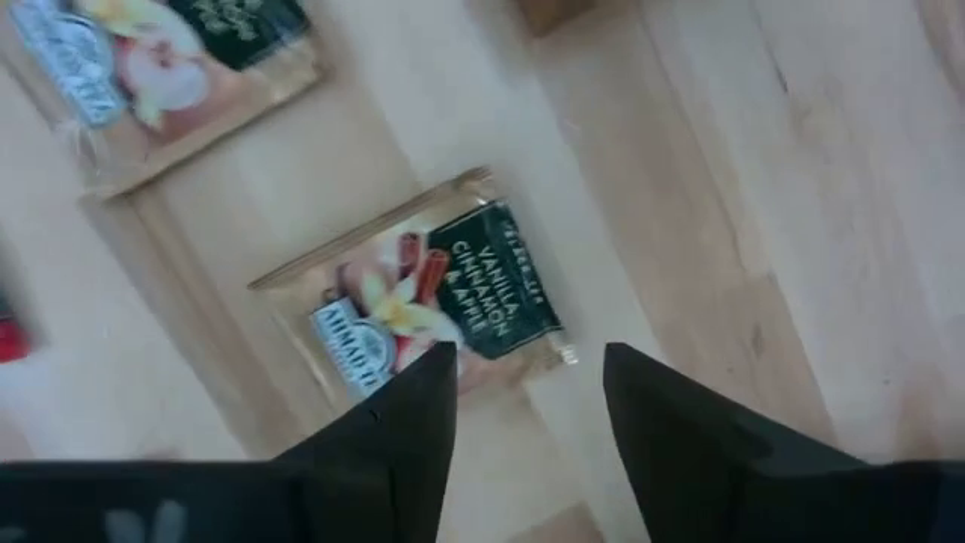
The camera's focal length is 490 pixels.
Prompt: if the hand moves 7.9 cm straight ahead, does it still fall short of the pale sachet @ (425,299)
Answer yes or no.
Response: no

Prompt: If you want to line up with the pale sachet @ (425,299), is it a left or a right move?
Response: left

